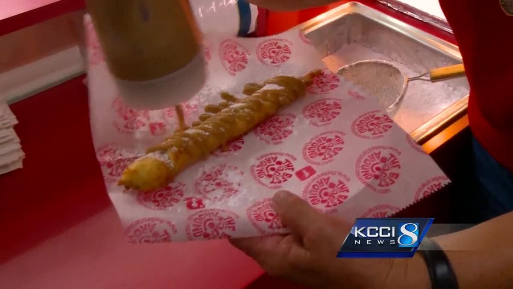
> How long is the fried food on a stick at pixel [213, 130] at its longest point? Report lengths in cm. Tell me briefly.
Looks like 23.1 cm.
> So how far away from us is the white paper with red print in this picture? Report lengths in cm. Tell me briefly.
71.0 cm, roughly.
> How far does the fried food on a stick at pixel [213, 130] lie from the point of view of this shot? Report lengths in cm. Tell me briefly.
About 72.3 cm from the camera.
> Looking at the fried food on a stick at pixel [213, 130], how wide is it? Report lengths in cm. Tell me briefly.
I'd estimate 3.8 cm.
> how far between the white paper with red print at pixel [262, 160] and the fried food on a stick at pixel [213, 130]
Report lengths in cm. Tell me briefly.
Looks like 5.9 cm.
